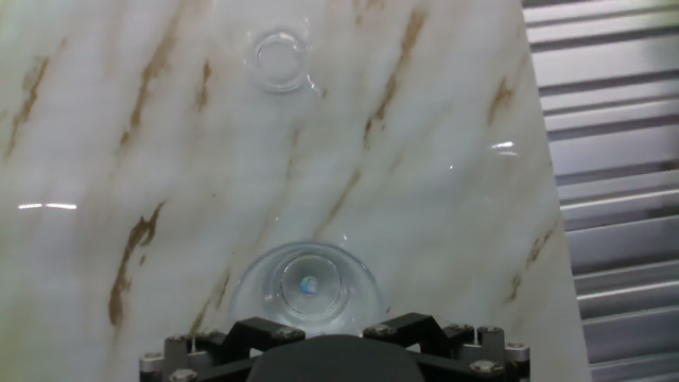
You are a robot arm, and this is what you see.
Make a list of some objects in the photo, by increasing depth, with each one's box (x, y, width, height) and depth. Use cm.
clear glass cup: [228, 241, 157, 96]; 39.3 cm
clear glass cup: [248, 28, 61, 64]; 41.3 cm

